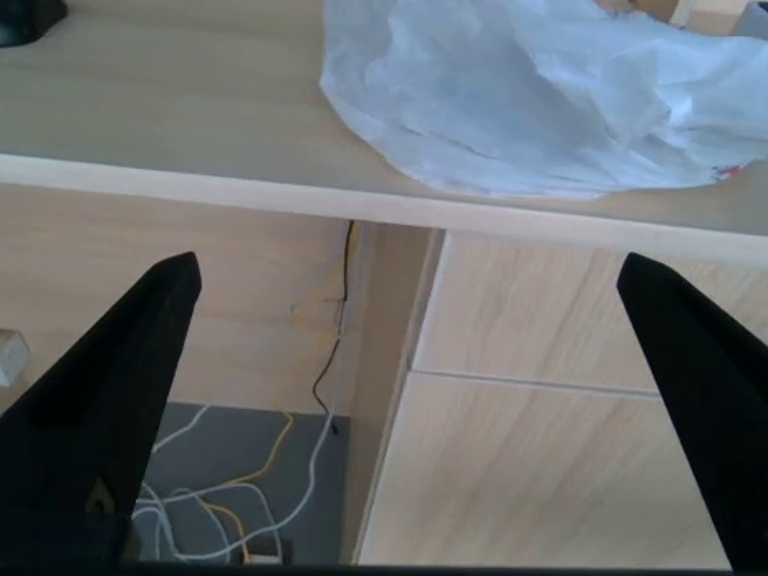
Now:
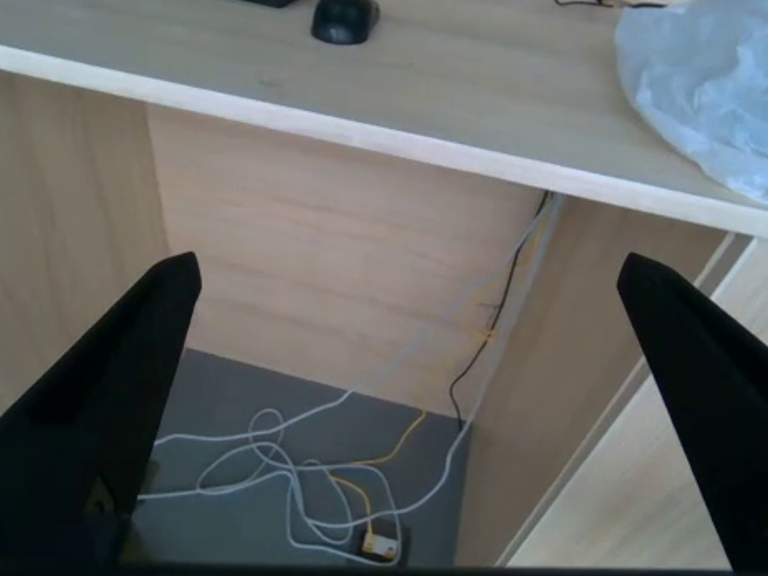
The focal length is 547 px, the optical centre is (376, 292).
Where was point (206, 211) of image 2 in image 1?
[1, 240]
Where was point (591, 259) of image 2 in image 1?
[389, 249]
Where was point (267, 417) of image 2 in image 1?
hidden
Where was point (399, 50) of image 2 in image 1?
[74, 48]
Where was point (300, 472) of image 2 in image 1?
[168, 505]
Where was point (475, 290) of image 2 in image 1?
[316, 287]
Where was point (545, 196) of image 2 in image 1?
hidden
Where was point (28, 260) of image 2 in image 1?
out of view
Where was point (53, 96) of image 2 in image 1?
out of view
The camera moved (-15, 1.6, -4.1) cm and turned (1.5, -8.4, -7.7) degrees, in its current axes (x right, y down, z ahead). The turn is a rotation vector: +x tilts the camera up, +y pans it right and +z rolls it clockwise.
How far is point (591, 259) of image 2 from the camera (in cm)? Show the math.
Match in image 1: (389, 249)
Lens distortion: small
With the camera's turn undone = (389, 249) rotated by (-1.5, 8.4, 7.7) degrees = (475, 270)
Disparity in x = 475 - 591 = -116 px
Pixels from centre = 475 - 376 = 99 px
Depth = (focal length · move right - pixels from centre · move ahead) / disparity = (547 · (-15) - 99 · (-4.1)) / (-116) = (-8205 - (-405.9)) / (-116) = -7799.1 / (-116) = 67.2 cm
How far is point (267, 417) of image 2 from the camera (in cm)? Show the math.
Match in image 1: hidden, so can't triangulate
Depth ≈ 126.1 cm
